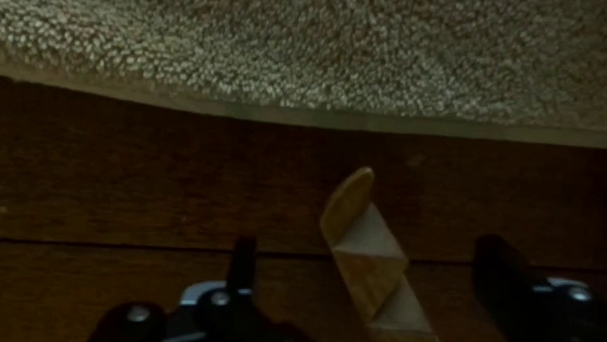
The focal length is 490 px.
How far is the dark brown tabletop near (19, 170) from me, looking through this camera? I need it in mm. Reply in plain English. The distance between the lens and the dark brown tabletop near (19, 170) is 161 mm.
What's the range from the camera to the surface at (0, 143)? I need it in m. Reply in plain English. The depth of the surface at (0, 143) is 0.158 m.
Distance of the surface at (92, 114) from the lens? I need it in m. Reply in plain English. The distance between the lens and the surface at (92, 114) is 0.160 m.
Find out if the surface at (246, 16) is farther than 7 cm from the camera Yes
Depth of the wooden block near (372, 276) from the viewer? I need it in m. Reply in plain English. Seen from the camera, the wooden block near (372, 276) lies at a depth of 0.181 m.
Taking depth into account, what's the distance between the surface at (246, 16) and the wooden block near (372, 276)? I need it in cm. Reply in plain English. The 3D distance between the surface at (246, 16) and the wooden block near (372, 276) comes to 10.2 cm.
